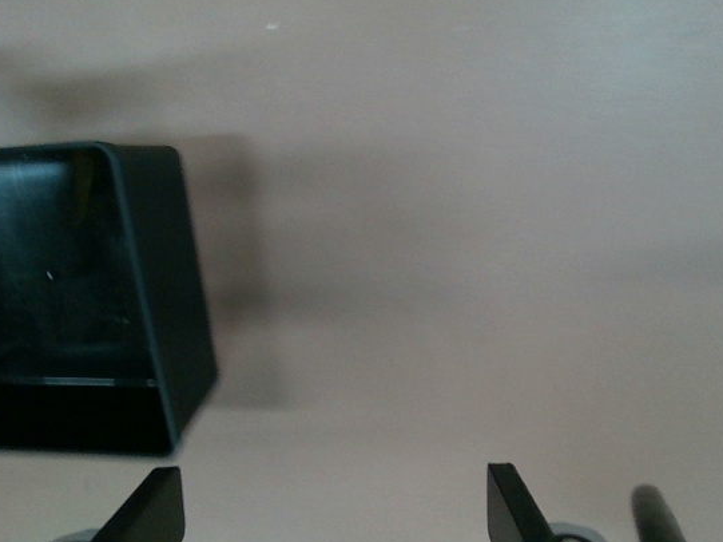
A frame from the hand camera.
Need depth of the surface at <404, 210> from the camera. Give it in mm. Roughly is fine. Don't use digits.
Four hundred thirteen millimetres
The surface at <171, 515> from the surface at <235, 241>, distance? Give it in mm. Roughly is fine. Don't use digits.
Three hundred twenty-five millimetres
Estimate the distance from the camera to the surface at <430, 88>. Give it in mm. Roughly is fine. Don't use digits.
Three hundred eighty-three millimetres
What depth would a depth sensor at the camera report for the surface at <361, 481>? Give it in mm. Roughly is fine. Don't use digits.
Four hundred ninety-seven millimetres
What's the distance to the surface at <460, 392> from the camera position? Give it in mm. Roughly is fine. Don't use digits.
Four hundred fifty millimetres
